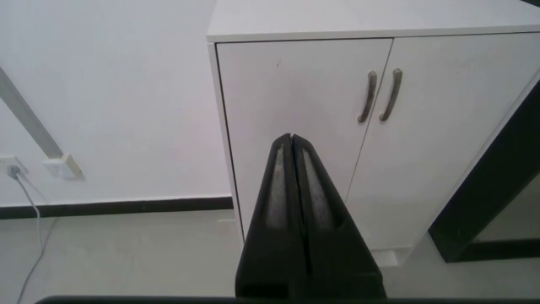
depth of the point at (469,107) 44.5 centimeters.
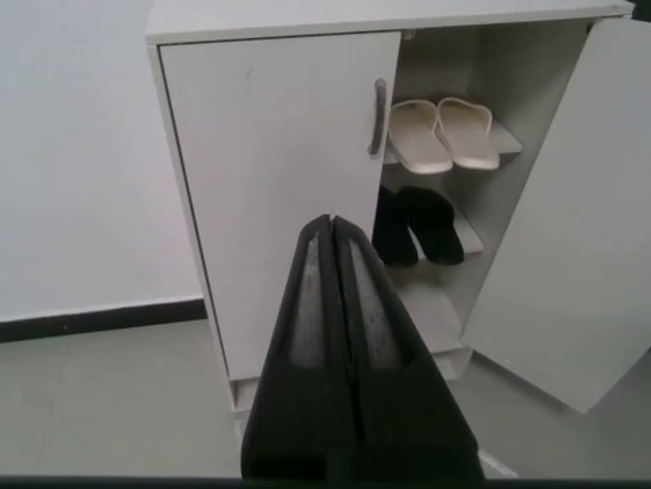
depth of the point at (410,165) 58.3 centimeters.
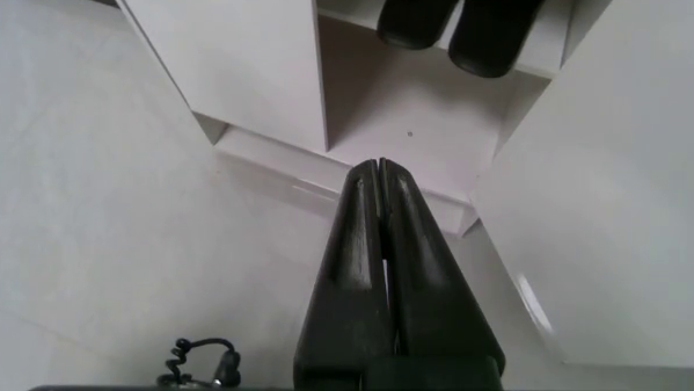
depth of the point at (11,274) 71.9 centimeters.
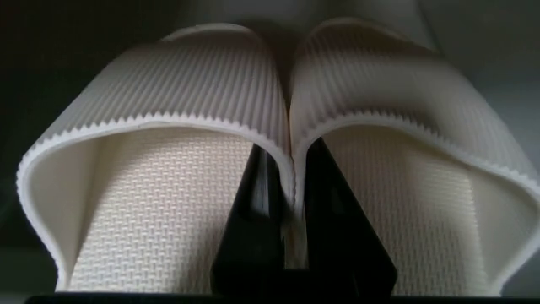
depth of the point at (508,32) 22.3 centimeters.
